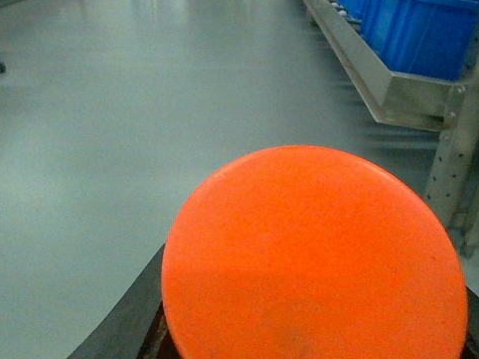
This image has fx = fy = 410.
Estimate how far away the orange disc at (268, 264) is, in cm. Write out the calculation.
Physical span ~ 4.8 cm
Opposite edges: (163, 264), (459, 264)
Span in pixels = 459 - 163 = 296 px
Depth = focal length * physical span / span in pixels = 410 * 4.8 / 296 = 6.6 cm
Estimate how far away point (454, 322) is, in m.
0.061
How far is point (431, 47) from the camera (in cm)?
80.3
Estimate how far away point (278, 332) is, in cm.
6.0
